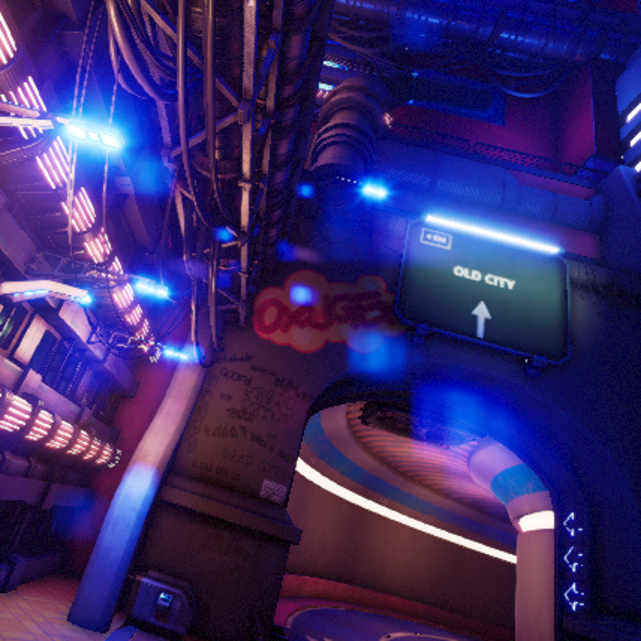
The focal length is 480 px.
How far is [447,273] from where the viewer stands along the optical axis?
23250 mm

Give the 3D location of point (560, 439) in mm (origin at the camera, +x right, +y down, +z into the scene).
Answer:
(10543, 5093, 24038)

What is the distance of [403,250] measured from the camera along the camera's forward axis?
23.2 m

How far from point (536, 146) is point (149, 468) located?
41.0m

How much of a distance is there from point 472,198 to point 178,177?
20828 mm

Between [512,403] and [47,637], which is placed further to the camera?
[512,403]

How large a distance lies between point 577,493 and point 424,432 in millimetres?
8359

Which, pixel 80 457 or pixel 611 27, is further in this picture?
pixel 611 27

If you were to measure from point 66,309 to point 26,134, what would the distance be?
5496mm

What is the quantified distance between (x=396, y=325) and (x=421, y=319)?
3.78 feet

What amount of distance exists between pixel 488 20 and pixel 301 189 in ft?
91.6

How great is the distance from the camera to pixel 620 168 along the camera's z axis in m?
28.2

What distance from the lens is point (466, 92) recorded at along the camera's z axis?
43.9 metres

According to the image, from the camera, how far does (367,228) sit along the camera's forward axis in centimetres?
2415

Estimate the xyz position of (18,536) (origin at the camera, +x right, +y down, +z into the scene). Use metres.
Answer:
(-9.56, 6.76, 14.94)

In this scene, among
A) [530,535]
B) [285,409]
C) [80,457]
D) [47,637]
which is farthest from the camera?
[530,535]

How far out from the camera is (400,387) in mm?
24335

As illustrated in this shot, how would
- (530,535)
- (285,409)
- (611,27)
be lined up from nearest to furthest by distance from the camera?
(285,409), (530,535), (611,27)

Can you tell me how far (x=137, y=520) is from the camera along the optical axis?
14663 millimetres

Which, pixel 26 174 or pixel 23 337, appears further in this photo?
pixel 23 337

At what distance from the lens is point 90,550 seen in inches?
759

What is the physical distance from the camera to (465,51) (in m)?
40.5

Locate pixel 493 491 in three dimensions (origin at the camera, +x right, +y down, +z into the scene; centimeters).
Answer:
(1201, 1191, 3822)
